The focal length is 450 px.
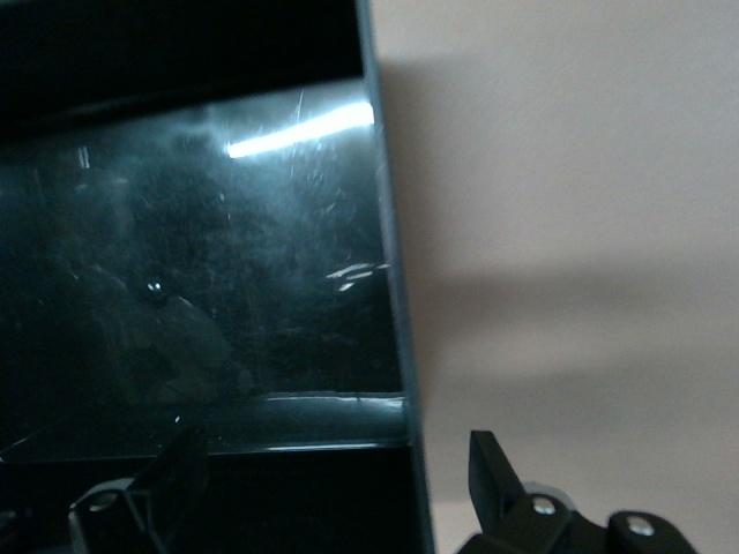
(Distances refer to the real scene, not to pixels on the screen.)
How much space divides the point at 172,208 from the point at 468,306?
0.605 ft

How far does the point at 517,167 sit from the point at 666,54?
86 millimetres

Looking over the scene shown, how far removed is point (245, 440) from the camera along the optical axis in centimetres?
26.7

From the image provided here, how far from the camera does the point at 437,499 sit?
0.878 feet

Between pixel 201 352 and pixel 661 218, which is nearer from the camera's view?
pixel 661 218

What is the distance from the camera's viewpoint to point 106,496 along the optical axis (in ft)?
0.353

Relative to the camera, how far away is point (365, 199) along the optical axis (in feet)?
0.810

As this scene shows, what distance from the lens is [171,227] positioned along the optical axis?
0.271 metres

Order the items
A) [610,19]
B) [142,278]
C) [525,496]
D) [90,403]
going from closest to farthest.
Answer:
[525,496] → [610,19] → [142,278] → [90,403]

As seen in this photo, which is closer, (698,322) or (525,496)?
(525,496)

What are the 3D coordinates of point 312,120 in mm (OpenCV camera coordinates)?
(-33, -87, 244)

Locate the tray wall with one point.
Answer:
(395, 290)

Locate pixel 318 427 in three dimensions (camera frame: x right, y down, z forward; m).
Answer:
(-0.032, 0.087, 0.262)

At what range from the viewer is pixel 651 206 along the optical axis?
0.743 feet

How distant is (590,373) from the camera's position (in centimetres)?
24.4

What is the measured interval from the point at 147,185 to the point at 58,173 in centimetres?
6.2

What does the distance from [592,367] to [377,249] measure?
0.443ft

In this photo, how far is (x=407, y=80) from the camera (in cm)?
23.5
